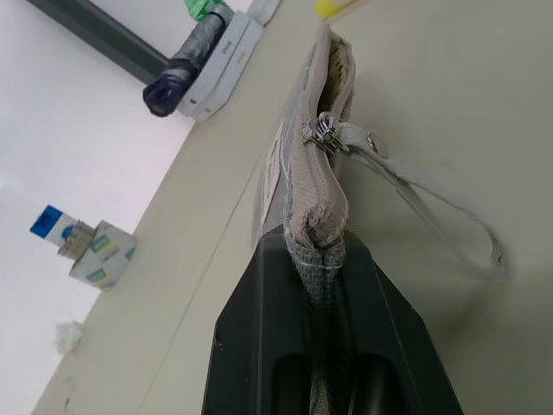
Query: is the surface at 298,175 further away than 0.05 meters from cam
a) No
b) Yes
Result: b) Yes
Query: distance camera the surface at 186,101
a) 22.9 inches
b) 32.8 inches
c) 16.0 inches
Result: a) 22.9 inches
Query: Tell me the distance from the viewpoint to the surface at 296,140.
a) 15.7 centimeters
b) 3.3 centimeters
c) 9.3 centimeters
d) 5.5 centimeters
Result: c) 9.3 centimeters
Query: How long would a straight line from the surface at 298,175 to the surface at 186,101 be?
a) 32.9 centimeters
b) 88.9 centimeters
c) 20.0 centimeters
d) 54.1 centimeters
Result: d) 54.1 centimeters
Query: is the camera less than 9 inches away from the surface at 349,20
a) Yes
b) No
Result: b) No
